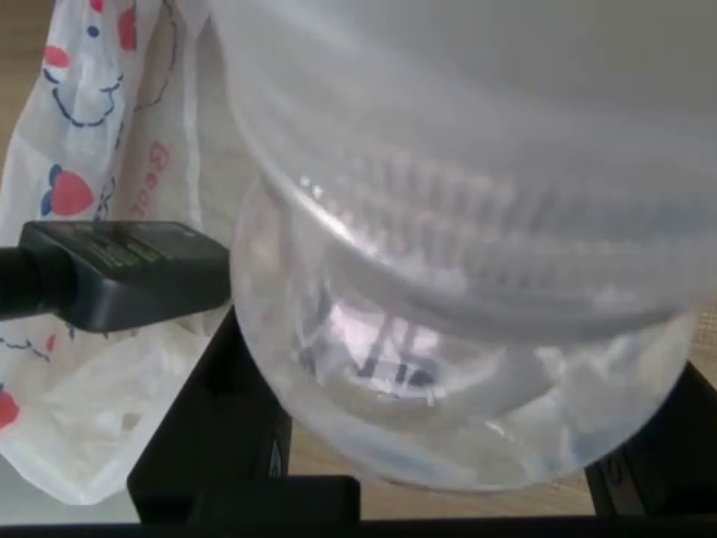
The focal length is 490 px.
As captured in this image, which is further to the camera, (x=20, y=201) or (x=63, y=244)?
(x=20, y=201)

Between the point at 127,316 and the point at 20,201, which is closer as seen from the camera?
the point at 127,316

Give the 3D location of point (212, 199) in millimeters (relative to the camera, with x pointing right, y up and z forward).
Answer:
(-89, 43, 307)

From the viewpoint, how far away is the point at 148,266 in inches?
9.81

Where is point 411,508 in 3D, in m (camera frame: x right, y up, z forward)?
(0.028, -0.125, 0.256)

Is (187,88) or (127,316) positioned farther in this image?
(187,88)

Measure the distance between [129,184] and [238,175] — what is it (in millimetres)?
83

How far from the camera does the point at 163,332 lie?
316 mm

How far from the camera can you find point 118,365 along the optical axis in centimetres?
30.6

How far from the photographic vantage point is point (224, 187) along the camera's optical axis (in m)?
0.302

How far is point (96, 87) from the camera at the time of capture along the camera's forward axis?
0.292 meters

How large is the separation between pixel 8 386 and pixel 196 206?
148 millimetres

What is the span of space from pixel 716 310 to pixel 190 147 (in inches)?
11.63

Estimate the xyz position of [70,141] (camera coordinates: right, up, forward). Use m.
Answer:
(-0.171, 0.076, 0.298)

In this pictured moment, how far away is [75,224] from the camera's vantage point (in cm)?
25.6

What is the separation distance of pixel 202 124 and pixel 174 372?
0.152 m

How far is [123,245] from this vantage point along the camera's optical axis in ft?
0.834

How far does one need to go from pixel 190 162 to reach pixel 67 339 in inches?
5.42

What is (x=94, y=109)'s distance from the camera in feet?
0.977

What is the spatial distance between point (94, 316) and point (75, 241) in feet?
0.125

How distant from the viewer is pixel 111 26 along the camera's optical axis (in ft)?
0.905
